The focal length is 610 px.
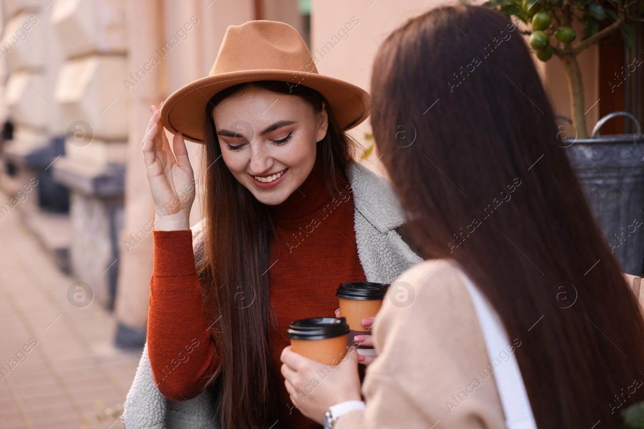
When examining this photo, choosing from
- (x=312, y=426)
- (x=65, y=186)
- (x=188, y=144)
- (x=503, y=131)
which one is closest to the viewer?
(x=503, y=131)

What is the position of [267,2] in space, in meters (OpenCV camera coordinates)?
(-0.44, -1.70, 4.90)

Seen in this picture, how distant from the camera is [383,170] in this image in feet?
4.32

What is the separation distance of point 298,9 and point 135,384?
3.96m

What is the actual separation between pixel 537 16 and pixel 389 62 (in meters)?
1.17

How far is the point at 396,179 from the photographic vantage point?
3.82ft

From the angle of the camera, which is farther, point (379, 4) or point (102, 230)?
point (102, 230)

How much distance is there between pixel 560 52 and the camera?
224 cm

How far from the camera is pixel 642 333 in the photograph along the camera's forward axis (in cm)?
126

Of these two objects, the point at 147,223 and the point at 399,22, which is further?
the point at 147,223

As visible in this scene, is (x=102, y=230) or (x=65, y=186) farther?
(x=65, y=186)

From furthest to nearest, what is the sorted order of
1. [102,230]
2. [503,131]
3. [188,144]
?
[102,230], [188,144], [503,131]

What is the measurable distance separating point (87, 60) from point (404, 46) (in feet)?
17.7

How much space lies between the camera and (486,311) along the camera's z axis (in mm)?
1021

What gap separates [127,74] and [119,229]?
1409 millimetres

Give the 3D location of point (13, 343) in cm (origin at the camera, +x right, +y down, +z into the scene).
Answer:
(-254, 106, 504)

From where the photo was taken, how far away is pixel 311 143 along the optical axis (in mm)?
2035

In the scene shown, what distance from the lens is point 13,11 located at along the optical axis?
348 inches

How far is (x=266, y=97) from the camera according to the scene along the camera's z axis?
1928 millimetres

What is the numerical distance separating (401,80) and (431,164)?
0.17m

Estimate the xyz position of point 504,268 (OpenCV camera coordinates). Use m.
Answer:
(0.31, 0.09, 1.04)

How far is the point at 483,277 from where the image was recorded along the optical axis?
1029 mm

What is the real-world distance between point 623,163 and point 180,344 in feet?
5.09
